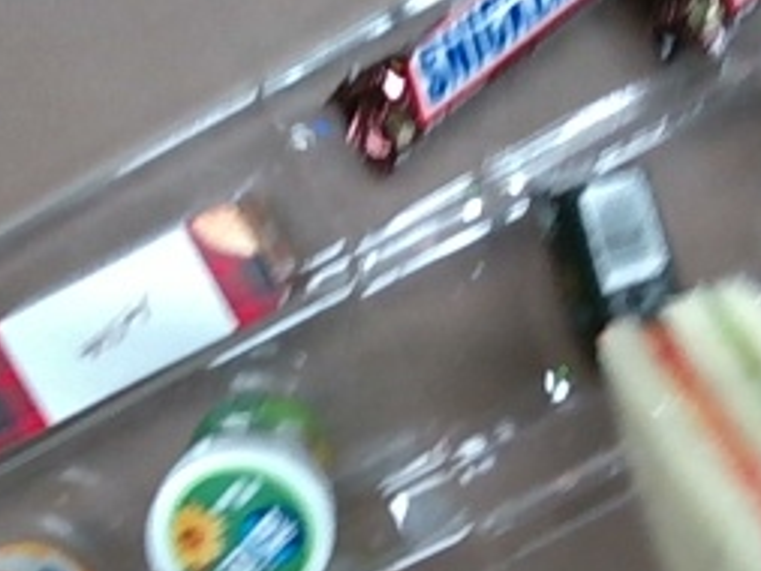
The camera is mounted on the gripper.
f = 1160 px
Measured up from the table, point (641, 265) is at 5.6 inches.
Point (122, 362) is 4.3 inches above the table.
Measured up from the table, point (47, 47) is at 0.0 inches.
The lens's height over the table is 19.7 inches.
